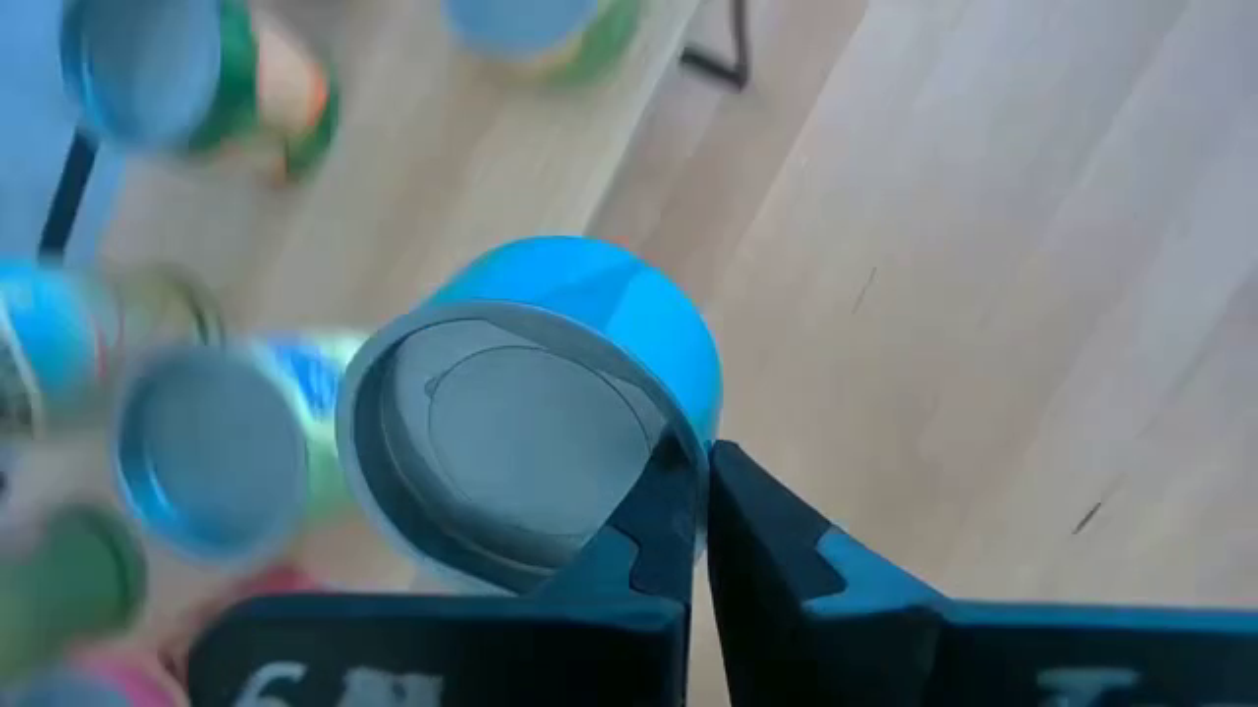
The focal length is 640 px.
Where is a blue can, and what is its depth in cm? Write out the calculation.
Location: (517, 391)
Endpoints: (360, 500), (700, 320)
Size in the image = sqrt((700 - 360)^2 + (500 - 320)^2) = 385 px
True size ≈ 7.1 cm
Distance = focal length * true size / size in the image = 640 * 7.1 / 385 = 11.8 cm
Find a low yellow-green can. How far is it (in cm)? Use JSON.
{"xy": [557, 40], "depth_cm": 20.0}
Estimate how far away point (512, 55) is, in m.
0.204
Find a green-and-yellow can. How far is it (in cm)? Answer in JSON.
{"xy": [199, 81], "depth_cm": 20.3}
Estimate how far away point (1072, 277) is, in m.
0.336
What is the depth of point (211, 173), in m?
0.265
